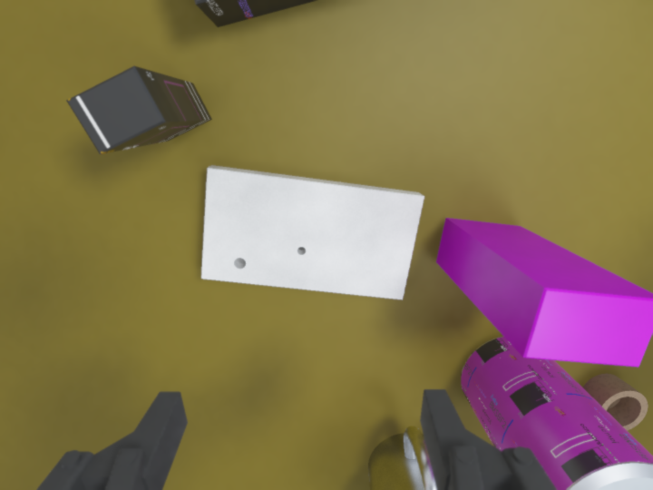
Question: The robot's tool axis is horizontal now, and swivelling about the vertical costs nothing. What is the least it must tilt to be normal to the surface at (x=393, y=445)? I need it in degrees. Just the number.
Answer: 5

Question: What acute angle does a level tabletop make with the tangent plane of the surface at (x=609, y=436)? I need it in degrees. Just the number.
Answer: 90

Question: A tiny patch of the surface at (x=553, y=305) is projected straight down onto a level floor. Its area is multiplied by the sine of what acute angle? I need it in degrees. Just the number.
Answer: 90

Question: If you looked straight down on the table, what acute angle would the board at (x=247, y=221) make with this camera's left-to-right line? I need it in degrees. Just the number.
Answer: 8

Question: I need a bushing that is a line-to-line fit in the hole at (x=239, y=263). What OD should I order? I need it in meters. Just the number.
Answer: 0.007

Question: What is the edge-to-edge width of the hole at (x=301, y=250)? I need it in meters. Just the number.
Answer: 0.006

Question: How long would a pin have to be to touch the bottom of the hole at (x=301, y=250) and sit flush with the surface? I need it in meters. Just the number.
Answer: 0.010

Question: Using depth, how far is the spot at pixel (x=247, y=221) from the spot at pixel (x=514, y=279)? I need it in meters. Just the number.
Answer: 0.151

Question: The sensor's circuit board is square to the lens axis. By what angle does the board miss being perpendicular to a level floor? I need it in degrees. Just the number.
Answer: 72

